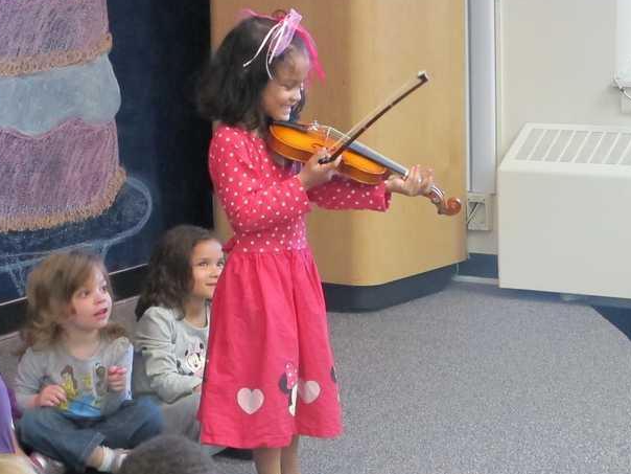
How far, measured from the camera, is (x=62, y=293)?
383cm

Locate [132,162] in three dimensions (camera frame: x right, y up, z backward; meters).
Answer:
(-0.63, 0.25, -6.58)

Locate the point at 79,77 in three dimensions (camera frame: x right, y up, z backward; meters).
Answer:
(-0.74, 0.50, -6.08)

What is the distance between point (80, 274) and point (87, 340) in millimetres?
141

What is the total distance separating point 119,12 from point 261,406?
3326 millimetres

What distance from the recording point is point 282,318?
3.28 meters

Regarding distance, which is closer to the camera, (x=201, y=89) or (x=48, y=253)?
(x=201, y=89)

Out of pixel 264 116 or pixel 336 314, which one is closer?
pixel 264 116

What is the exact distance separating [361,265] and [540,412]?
1.67 m

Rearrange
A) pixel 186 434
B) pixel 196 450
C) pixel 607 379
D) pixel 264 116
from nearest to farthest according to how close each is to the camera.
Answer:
pixel 196 450 → pixel 264 116 → pixel 186 434 → pixel 607 379

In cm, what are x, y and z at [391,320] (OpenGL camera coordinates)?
(24, -26, -599)

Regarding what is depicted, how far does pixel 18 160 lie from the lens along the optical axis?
5.73 meters

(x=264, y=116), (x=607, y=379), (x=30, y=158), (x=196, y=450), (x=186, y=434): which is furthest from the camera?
(x=30, y=158)

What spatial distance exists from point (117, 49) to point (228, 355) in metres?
3.22

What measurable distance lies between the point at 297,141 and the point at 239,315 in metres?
0.32

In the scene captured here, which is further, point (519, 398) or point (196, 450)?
point (519, 398)

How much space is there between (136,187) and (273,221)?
11.4 ft

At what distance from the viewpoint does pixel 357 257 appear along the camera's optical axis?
6.06 meters

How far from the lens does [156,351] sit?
4.03 meters

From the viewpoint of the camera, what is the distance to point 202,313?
420 cm

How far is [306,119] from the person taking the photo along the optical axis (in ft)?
20.0

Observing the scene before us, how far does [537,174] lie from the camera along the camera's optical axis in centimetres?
627

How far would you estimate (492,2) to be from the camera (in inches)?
265
